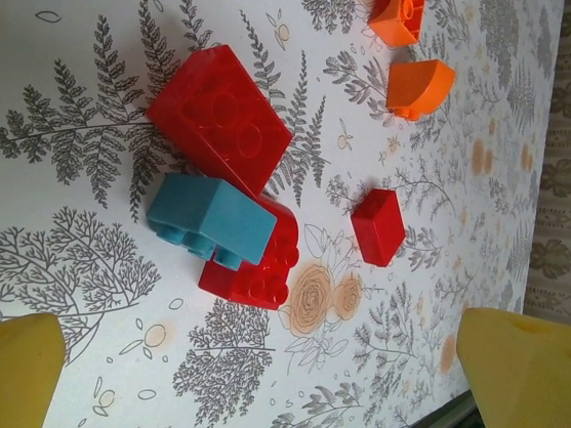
- gripper lateral delta to the blue brick: 1.4 centimetres left
- the larger red block left-right relation to gripper: left
- gripper advance to level with the blue brick: 3.9 centimetres
